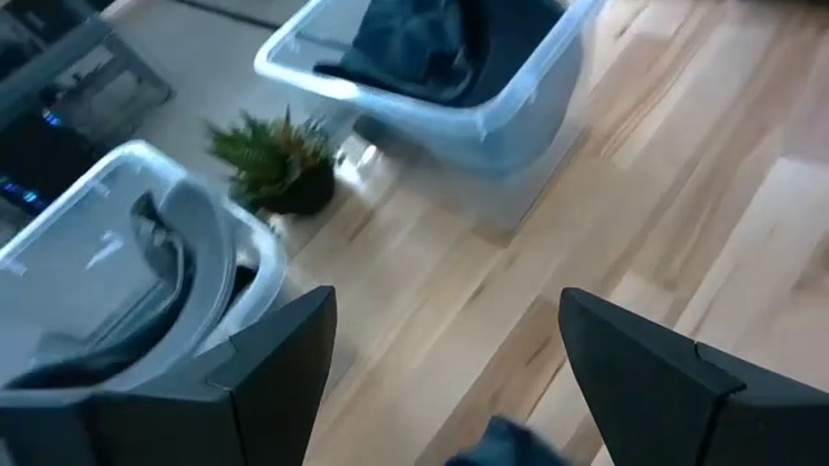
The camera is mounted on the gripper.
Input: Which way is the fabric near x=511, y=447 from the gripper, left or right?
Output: Should be right.
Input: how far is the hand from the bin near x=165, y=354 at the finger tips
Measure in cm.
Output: Close to 18.6 centimeters.
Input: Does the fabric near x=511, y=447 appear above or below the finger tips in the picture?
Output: In the picture, the fabric near x=511, y=447 is below the finger tips.
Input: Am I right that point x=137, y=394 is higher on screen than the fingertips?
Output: No.
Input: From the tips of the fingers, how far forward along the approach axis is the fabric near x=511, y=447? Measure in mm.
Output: 87 millimeters ahead.
